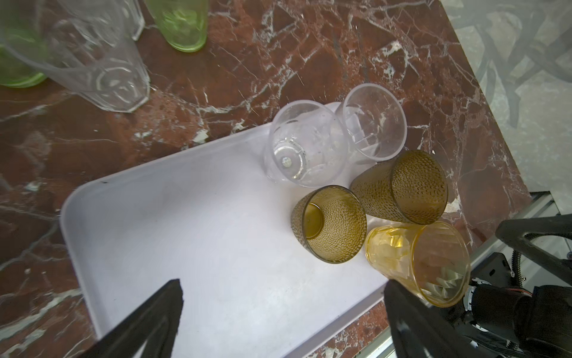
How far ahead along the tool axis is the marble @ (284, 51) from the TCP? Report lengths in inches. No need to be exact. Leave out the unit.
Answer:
12
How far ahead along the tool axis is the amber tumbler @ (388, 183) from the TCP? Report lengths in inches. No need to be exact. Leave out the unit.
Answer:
5
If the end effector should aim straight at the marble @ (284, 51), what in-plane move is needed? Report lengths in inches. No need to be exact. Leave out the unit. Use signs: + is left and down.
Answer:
0, -4
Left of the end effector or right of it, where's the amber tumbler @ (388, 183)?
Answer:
right
